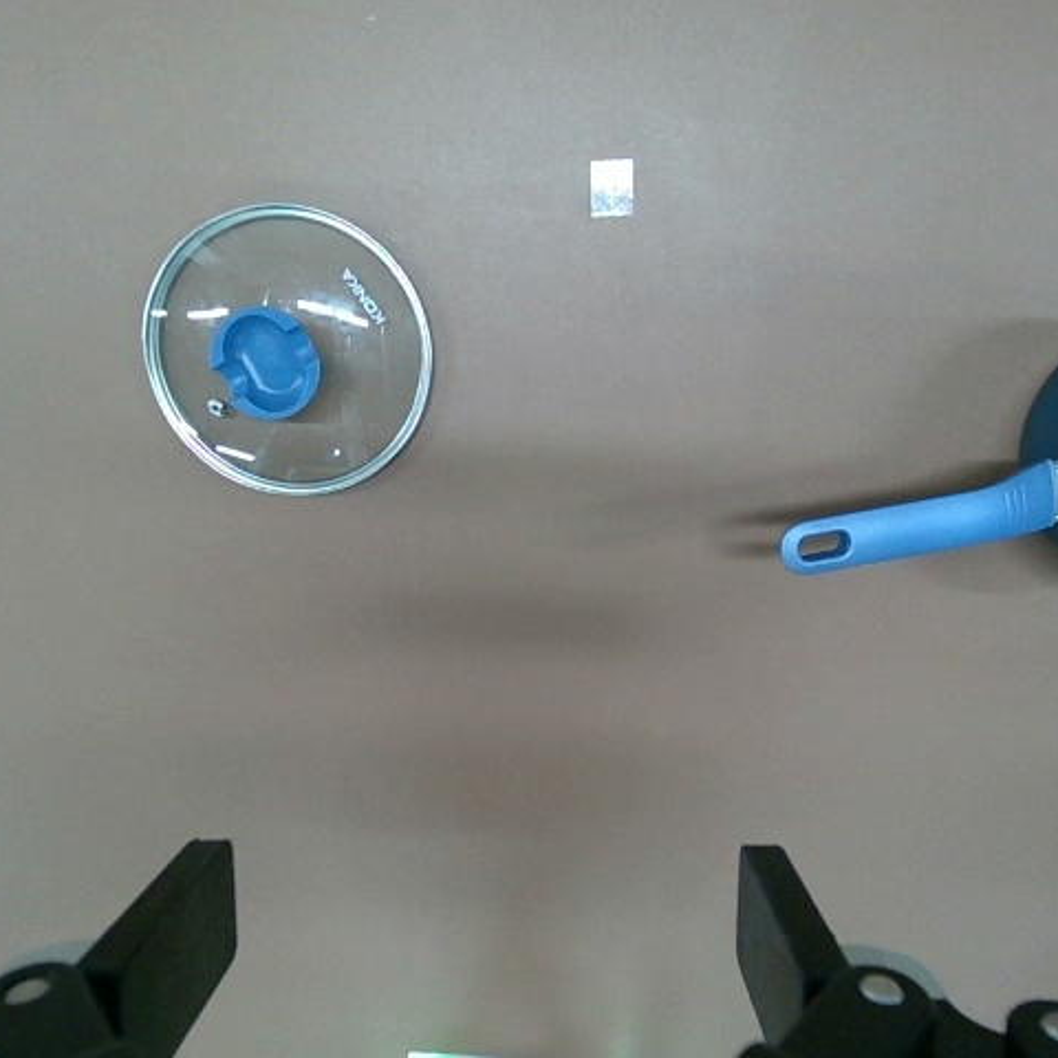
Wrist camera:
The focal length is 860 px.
[INFO] the lid real width: 17 centimetres.
[INFO] range to the lid: 46 centimetres.
